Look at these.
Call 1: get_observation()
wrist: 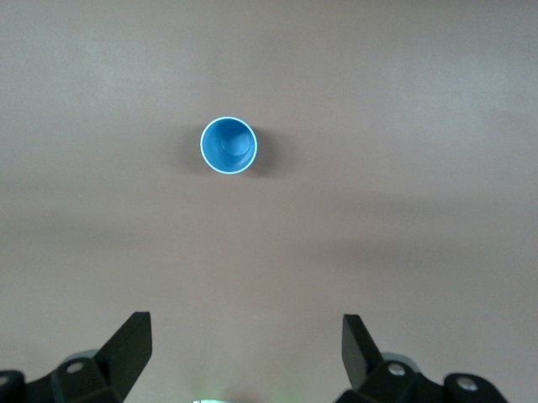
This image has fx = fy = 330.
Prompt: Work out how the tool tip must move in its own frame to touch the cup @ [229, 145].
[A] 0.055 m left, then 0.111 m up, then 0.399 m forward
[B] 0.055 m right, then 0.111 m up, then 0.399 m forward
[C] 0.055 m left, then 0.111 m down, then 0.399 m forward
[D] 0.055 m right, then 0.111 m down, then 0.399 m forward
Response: [A]

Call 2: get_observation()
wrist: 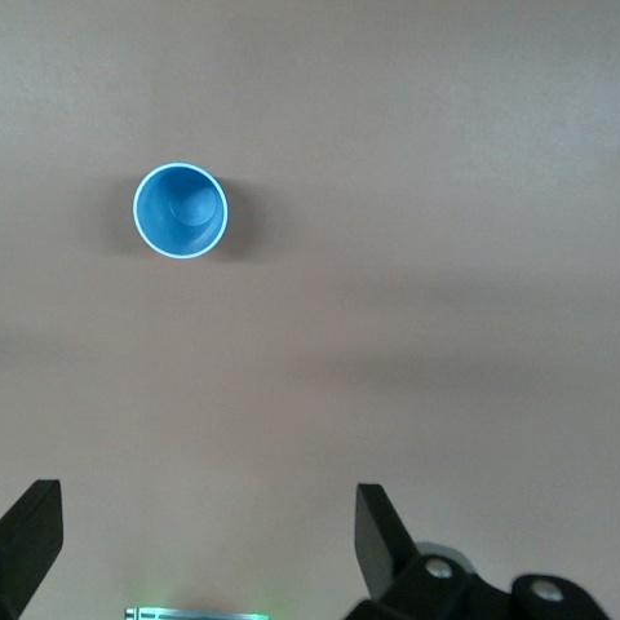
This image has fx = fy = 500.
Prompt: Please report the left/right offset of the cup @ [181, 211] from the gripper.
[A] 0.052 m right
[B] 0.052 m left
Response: [B]

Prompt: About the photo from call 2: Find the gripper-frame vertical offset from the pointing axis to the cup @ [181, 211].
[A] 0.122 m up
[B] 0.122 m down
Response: [A]

